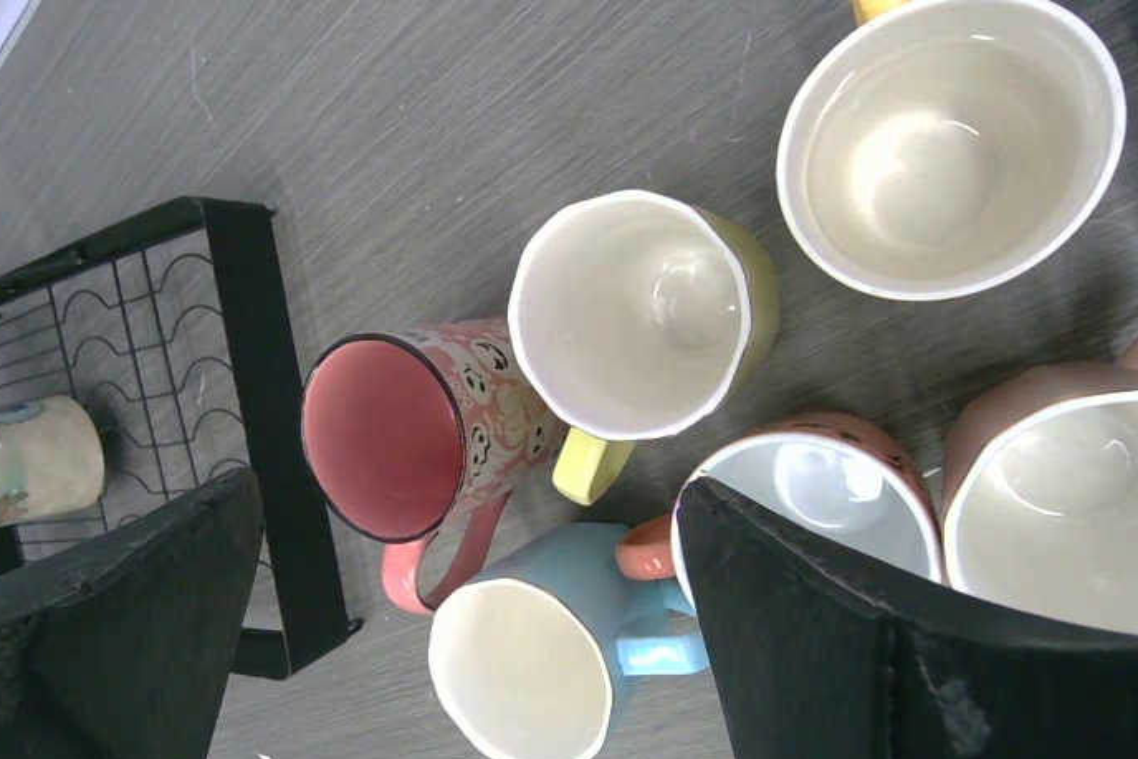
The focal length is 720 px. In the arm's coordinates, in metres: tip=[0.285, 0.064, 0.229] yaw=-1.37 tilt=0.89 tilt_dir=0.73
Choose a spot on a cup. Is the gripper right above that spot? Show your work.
Cup: pixel (644, 293)
Spot straight below the gripper: (640, 422)
Gap right in the picture ≈ -0.027 m
Gap up in the picture ≈ 0.043 m
Picture right, in the arm's axes = (cos(yaw), sin(yaw)) = (cos(-1.37), sin(-1.37)) = (0.199, -0.980)
Picture up, in the arm's axes = (-sin(yaw), cos(yaw)) = (0.980, 0.199)
Move = gap right × picture right + gap up × picture up = -0.027 × (0.199, -0.980) + 0.043 × (0.980, 0.199) = (0.037, 0.035) m
Goal = tip + move = (0.285, 0.064) + (0.037, 0.035) = (0.322, 0.099) m
Distance to move = √(0.037² + 0.035²) = 0.051 m
Lined up (within 0.02 m)? 0.051 ≥ 0.02, so no
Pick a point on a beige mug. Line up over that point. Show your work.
Beige mug: pixel (1067, 447)
Spot straight below the gripper: (640, 422)
Gap right in the picture ≈ 0.130 m
Gap up in the picture ≈ -0.014 m
Picture right, in the arm's axes = (cos(yaw), sin(yaw)) = (cos(-1.37), sin(-1.37)) = (0.199, -0.980)
Picture up, in the arm's axes = (-sin(yaw), cos(yaw)) = (0.980, 0.199)
Move = gap right × picture right + gap up × picture up = 0.130 × (0.199, -0.980) + (-0.014) × (0.980, 0.199) = (0.012, -0.130) m
Goal = tip + move = (0.285, 0.064) + (0.012, -0.130) = (0.297, -0.066) m
Distance to move = √(0.012² + (-0.130)²) = 0.131 m
Lined up already (within 0.02 m)? 0.131 ≥ 0.02, so no
